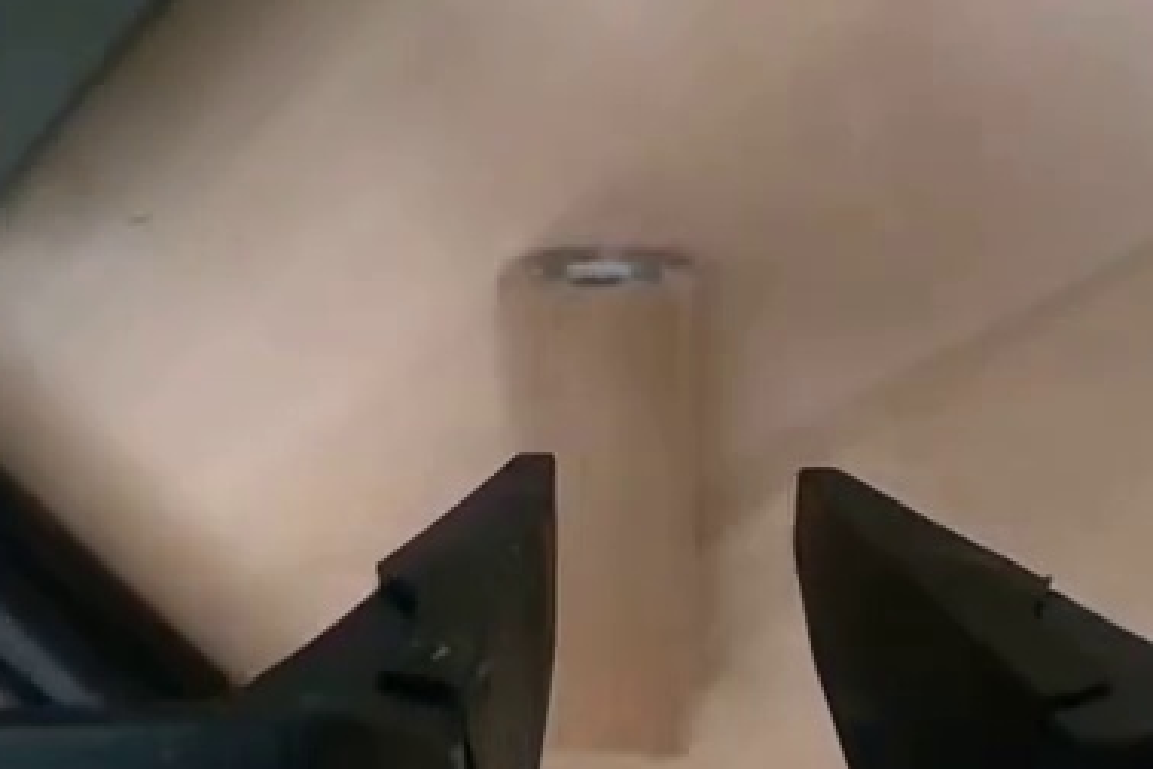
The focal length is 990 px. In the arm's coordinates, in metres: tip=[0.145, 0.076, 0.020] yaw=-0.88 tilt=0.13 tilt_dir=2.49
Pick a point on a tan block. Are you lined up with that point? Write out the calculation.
Tan block: pixel (608, 511)
Spot straight below the gripper: (700, 426)
Offset right in the picture: about -0.012 m
Offset up in the picture: about -0.013 m
Picture right, in the arm's axes = (cos(yaw), sin(yaw)) = (cos(-0.88), sin(-0.88)) = (0.637, -0.771)
Picture up, in the arm's axes = (-sin(yaw), cos(yaw)) = (0.771, 0.637)
Move = offset right * picture right + offset up * picture up = -0.012 * (0.637, -0.771) + (-0.013) * (0.771, 0.637) = (-0.018, 0.001) m
Goal = tip + move = (0.145, 0.076) + (-0.018, 0.001) = (0.127, 0.077) m
Length of the move = sqrt((-0.018)^2 + 0.001^2) = 0.018 m
Lined up (within 0.02 m)? 0.018 < 0.02, so yes
